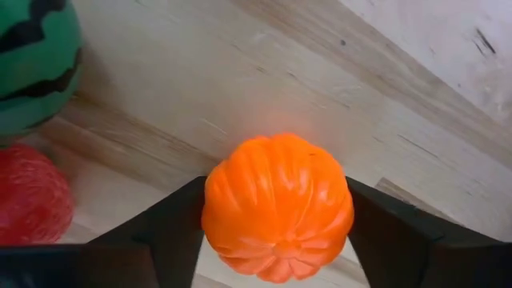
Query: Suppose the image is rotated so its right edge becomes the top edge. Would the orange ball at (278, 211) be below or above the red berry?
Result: above
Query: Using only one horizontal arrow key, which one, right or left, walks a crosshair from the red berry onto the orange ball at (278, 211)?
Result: right
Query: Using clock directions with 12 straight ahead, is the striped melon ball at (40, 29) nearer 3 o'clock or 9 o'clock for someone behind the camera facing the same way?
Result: 9 o'clock
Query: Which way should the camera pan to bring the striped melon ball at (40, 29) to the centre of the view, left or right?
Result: left
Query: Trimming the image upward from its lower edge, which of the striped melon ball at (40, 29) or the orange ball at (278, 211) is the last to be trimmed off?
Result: the striped melon ball
